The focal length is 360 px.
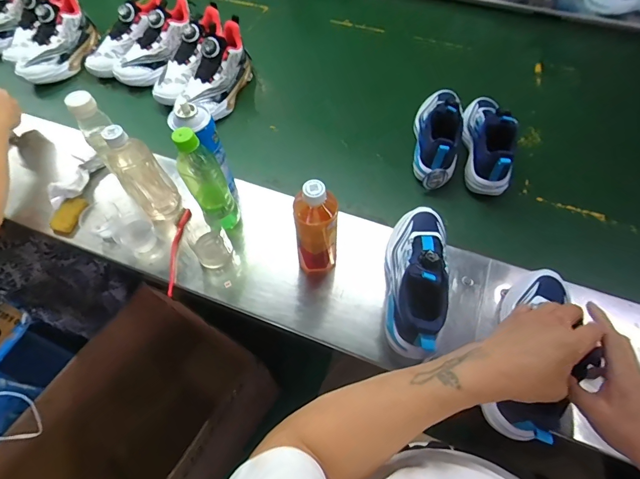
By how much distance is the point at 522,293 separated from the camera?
55.3 cm

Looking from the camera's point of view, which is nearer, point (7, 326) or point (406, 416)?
point (406, 416)

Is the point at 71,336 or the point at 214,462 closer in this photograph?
the point at 214,462

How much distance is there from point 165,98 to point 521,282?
796 mm

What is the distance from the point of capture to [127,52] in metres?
0.852

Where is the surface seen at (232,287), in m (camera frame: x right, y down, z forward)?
(-0.145, 0.079, 0.602)

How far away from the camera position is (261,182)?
730mm

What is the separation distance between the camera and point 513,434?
1.511 ft

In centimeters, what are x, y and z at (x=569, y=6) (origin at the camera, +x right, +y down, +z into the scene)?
(72.2, -67.7, 105.7)

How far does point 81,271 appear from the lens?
3.150 ft

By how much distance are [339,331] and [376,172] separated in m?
0.346

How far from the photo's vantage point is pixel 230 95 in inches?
32.91

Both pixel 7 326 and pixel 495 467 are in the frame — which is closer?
pixel 495 467

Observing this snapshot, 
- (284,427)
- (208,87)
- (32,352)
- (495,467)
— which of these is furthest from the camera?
(32,352)

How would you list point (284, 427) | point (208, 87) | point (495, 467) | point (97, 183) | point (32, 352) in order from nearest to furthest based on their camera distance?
1. point (284, 427)
2. point (495, 467)
3. point (97, 183)
4. point (208, 87)
5. point (32, 352)

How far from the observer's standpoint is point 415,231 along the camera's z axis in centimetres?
57.1

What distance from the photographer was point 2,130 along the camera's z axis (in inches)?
26.52

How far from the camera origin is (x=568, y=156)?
2.977 feet

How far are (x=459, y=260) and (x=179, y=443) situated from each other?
3.816 feet

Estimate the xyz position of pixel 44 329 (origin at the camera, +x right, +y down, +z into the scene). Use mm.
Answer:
(-794, 259, 1051)

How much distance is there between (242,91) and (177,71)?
147mm

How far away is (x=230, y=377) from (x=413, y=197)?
3.242 feet

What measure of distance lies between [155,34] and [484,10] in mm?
837
